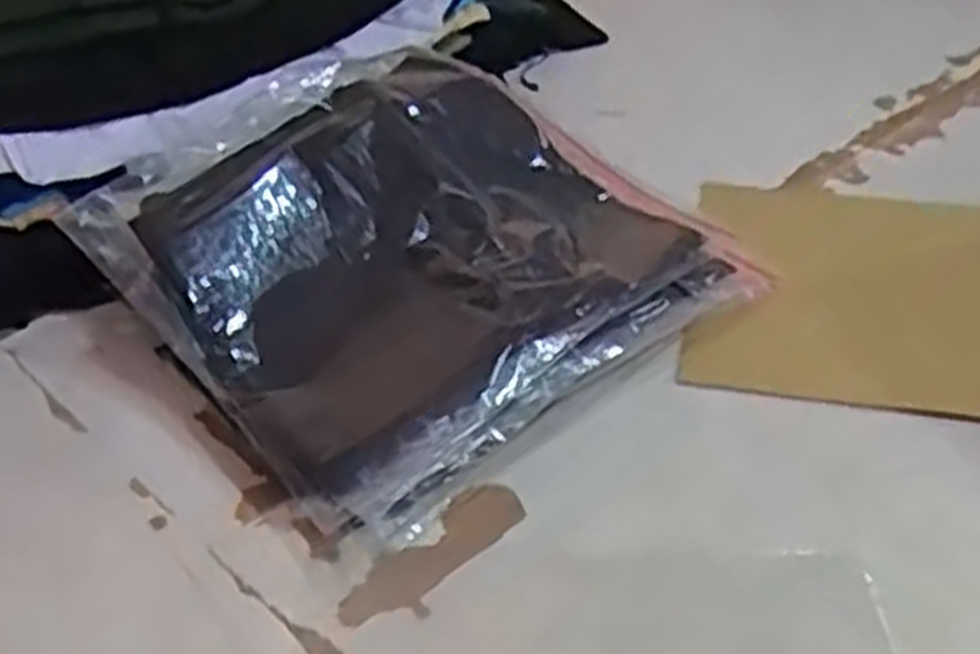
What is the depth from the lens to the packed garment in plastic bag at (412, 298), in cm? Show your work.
Edges: (316, 525), (725, 234)
Real span across the line of sight ≈ 32.9 cm
Apparent span = √((725 − 316)² + (525 − 234)²) = 502 px
Focal length ≈ 1100 px
Depth = focal length × real span / apparent span = 1100 × 32.9 / 502 = 72.1 cm
